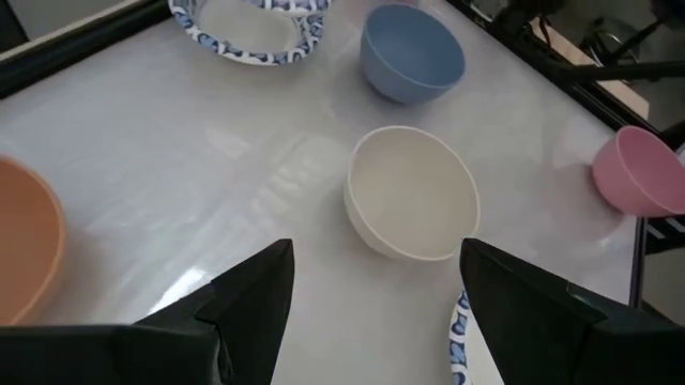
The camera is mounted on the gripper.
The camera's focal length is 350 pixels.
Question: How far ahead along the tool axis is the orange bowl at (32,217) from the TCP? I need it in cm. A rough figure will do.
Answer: 16 cm more.

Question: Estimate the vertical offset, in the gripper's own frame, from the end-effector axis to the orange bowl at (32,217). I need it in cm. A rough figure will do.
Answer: The up/down offset of the orange bowl at (32,217) from the tool axis, in the gripper frame, is 6 cm down.

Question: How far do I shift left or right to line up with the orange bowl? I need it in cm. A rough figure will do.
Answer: 27 cm to the left to line up with the orange bowl.

